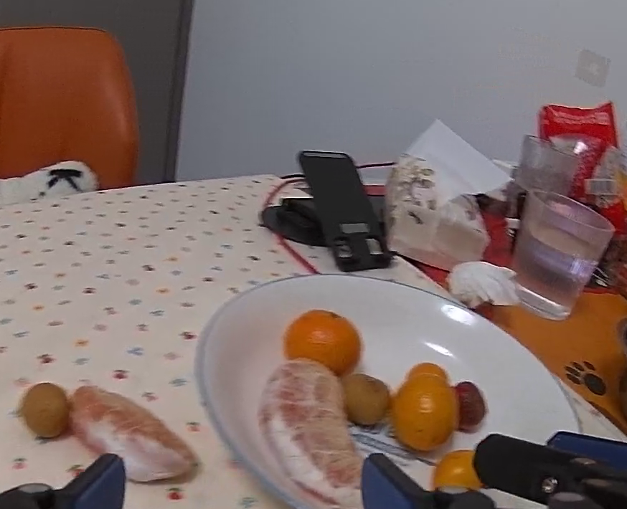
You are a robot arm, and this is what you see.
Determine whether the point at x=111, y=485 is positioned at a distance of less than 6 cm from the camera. nope
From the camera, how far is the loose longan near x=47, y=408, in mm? 216 mm
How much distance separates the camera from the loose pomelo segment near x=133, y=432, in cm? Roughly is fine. 21 cm
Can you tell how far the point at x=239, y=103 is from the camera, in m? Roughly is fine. 1.54 m
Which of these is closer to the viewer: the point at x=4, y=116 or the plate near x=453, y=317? the plate near x=453, y=317
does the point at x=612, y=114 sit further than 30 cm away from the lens yep
